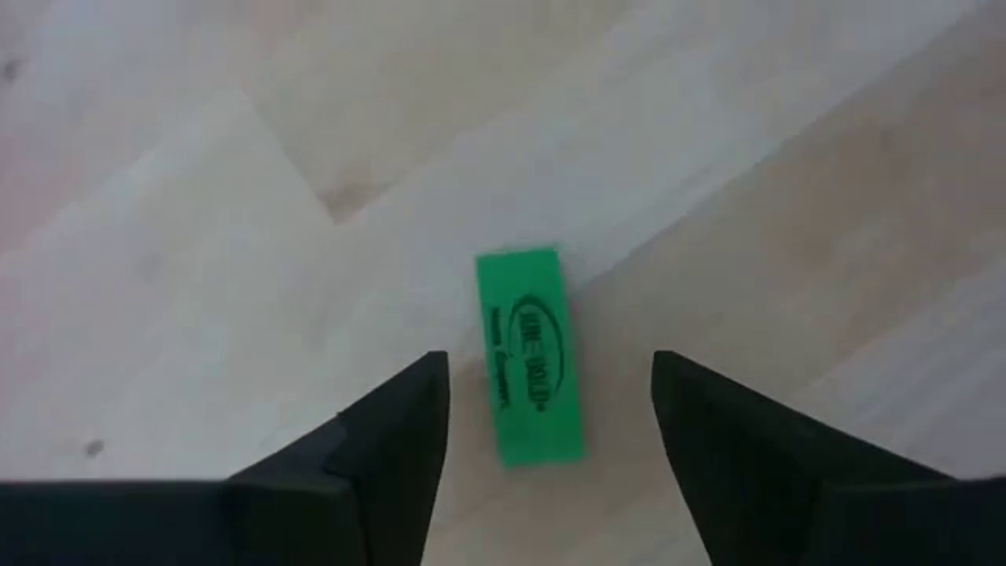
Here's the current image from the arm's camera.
Q: How long do you think the green eraser seen at 522,293 is? (in cm)
A: That's around 4.7 centimeters.
Q: Looking at the green eraser seen at 522,293, how wide is it? (in cm)
A: Roughly 1.9 centimeters.
Q: From the camera, how far is the green eraser seen at 522,293? (in cm)
A: Estimated at 11.5 centimeters.
